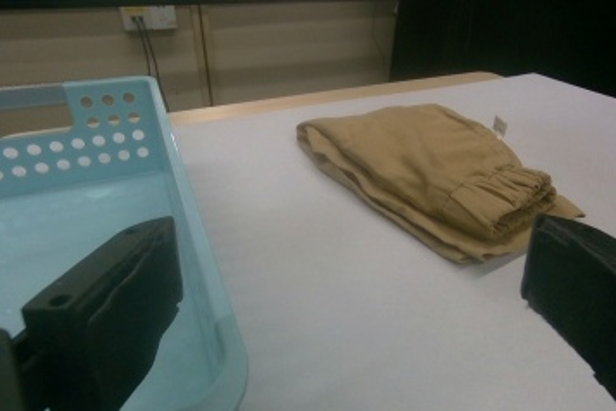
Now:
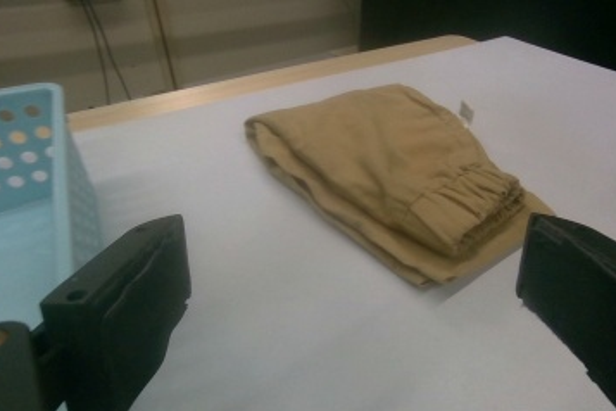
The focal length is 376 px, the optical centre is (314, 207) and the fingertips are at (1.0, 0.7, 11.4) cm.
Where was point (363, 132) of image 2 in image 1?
[405, 136]
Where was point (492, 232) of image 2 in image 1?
[524, 224]
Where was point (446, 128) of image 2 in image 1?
[480, 139]
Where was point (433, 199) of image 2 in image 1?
[472, 189]
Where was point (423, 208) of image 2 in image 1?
[463, 195]
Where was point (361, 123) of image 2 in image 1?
[404, 129]
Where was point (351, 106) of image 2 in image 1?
[393, 117]
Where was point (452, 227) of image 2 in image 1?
[490, 210]
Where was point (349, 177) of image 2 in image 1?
[394, 171]
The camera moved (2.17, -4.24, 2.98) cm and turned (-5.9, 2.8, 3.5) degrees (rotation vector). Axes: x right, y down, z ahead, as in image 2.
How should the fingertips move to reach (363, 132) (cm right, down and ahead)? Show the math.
Match in image 1: (405, 136)
Lens distortion: small
Without the rotation = (405, 136) rotated by (5.9, -2.8, -3.5) degrees = (382, 91)
Disparity in y = 91 - 132 = -41 px
Pixels from centre = 91 - 207 = -116 px
Depth = (focal length * move down - pixels from centre * move ahead) / disparity = (376 * (-4.24) - (-116) * 2.98) / (-41) = (-1594.24 - (-345.68)) / (-41) = -1248.56 / (-41) = 30.5 cm
Right of the camera = (x - centre x) * depth / focal length = (363 - 314) * 30.5 / 376 = 4.0 cm
Down from the camera = (y - centre y) * depth / focal length = (132 - 207) * 30.5 / 376 = -6.1 cm
From the fingertips = (right, down, depth) - fingertips = (4.0, -6.1, 30.5) - (1.0, 0.7, 11.4) = (3.0, -6.8, 19.1) cm
If I closed now, would that point be between the fingertips? no
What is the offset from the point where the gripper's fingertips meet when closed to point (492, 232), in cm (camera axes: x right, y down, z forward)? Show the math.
Match in image 1: (524, 224)
Lens distortion: small
Without the rotation = (524, 224) rotated by (5.9, -2.8, -3.5) degrees = (500, 173)
Disparity in y = 173 - 232 = -59 px
Pixels from centre = 173 - 207 = -34 px
Depth = (focal length * move down - pixels from centre * move ahead) / disparity = (376 * (-4.24) - (-34) * 2.98) / (-59) = (-1594.24 - (-101.32)) / (-59) = -1492.92 / (-59) = 25.3 cm
Right of the camera = (x - centre x) * depth / focal length = (492 - 314) * 25.3 / 376 = 12.0 cm
Down from the camera = (y - centre y) * depth / focal length = (232 - 207) * 25.3 / 376 = 1.7 cm
From the fingertips = (right, down, depth) - fingertips = (12.0, 1.7, 25.3) - (1.0, 0.7, 11.4) = (11.0, 1.0, 13.9) cm
If I closed now, would that point be between the fingertips? no
